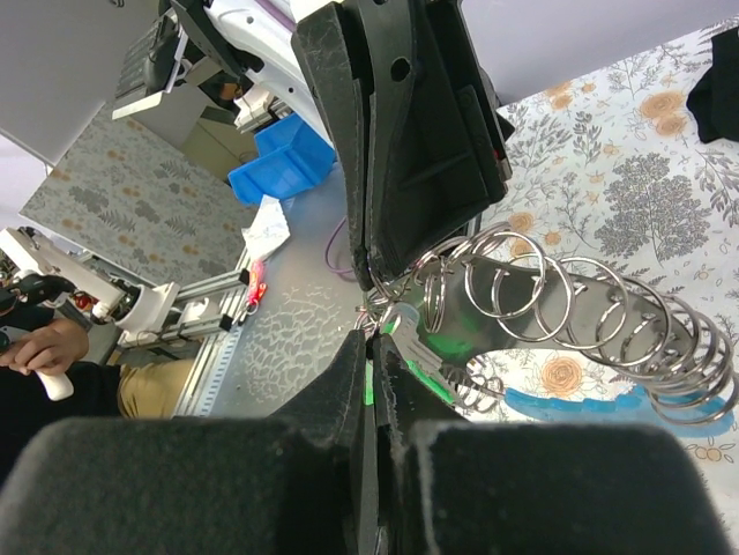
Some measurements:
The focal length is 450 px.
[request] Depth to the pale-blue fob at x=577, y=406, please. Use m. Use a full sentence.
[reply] The estimated depth of the pale-blue fob at x=577, y=406 from the camera is 0.418 m.
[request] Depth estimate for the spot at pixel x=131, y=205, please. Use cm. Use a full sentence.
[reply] From where the picture was taken, the spot at pixel x=131, y=205 is about 211.4 cm away.
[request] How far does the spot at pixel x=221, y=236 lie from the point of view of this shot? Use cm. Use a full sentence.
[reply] The camera sees the spot at pixel x=221, y=236 at a depth of 242.1 cm.
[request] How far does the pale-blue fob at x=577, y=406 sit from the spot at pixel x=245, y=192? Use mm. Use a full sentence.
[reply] The spot at pixel x=245, y=192 and the pale-blue fob at x=577, y=406 are 854 mm apart.
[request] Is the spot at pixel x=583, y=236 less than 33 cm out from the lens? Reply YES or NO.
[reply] NO
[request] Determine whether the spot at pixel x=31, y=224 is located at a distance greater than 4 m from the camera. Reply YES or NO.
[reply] NO
